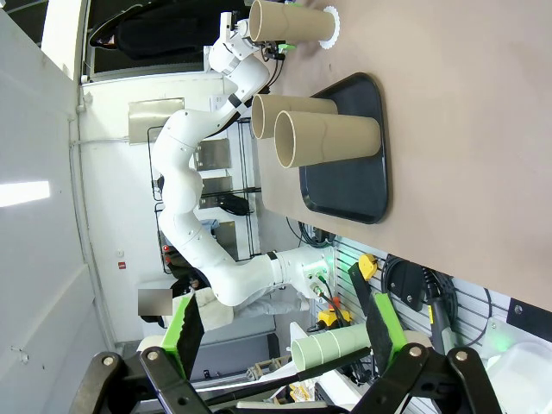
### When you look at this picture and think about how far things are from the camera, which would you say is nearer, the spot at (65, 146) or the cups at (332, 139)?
The cups at (332, 139).

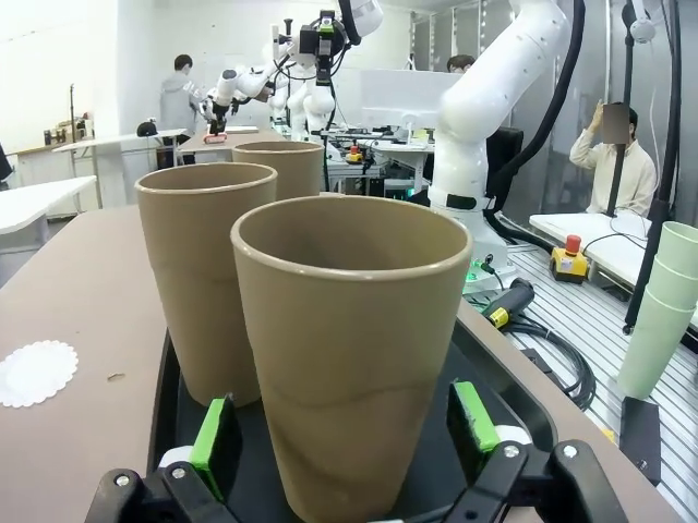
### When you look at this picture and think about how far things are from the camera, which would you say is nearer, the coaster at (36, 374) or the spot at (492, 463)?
The spot at (492, 463).

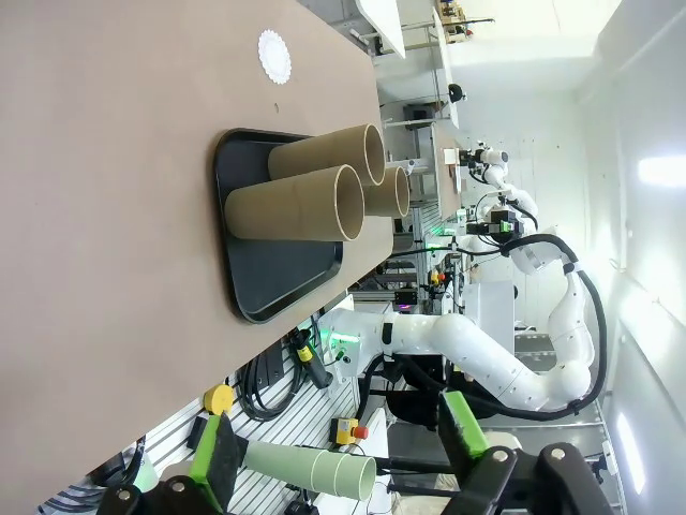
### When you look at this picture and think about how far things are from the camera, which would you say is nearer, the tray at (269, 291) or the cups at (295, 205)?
The cups.

